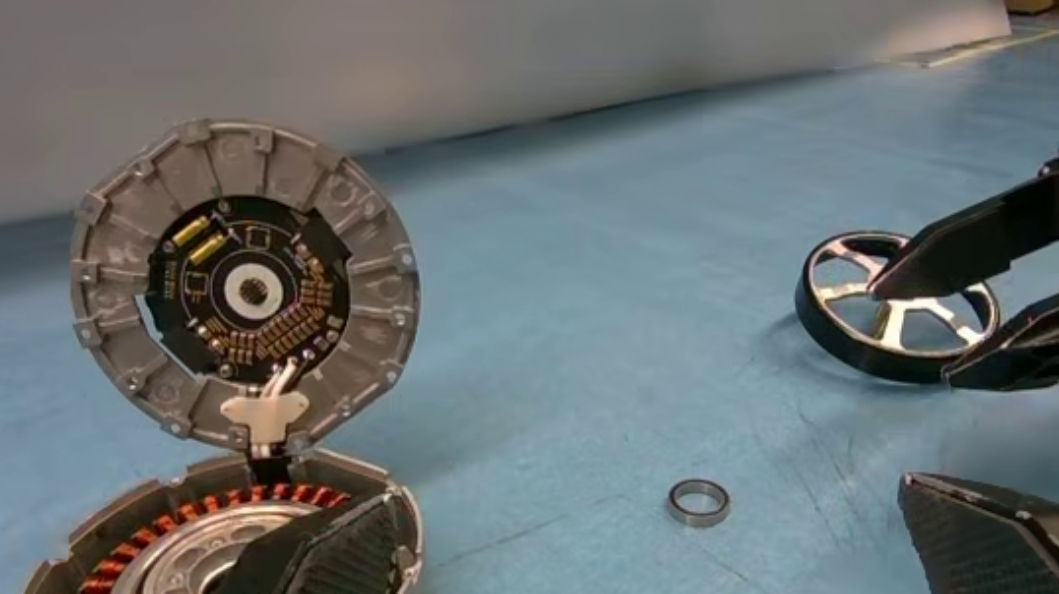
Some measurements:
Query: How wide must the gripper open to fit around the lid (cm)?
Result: Measured across, the lid comes to 8.3 cm.
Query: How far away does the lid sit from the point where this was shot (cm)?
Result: The lid is at a depth of 20.1 cm.
